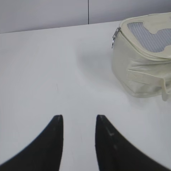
From the fingertips, the distance to the bag located at x=146, y=76 comes to 31.1cm.
